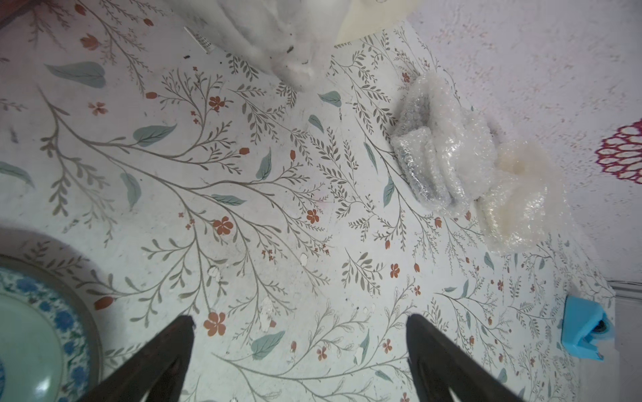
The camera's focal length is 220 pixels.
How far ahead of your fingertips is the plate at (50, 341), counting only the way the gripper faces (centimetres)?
2.7
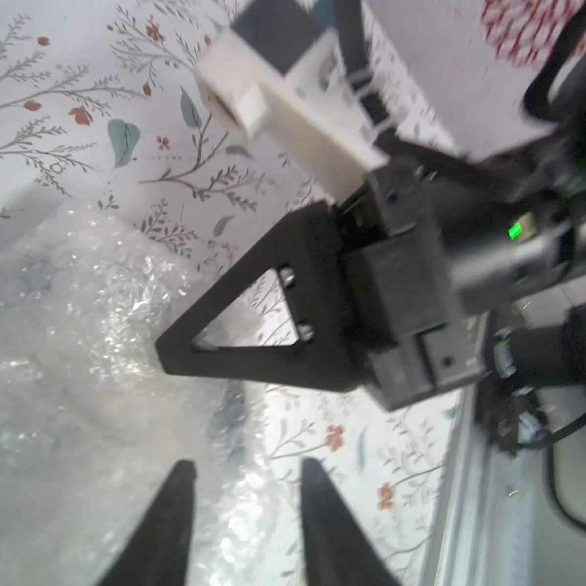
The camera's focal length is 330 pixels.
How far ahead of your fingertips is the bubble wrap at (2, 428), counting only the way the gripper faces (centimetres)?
3.3
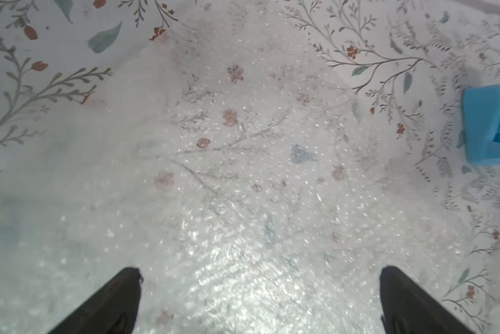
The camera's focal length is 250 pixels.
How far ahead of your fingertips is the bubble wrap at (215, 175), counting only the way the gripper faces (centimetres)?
11.3
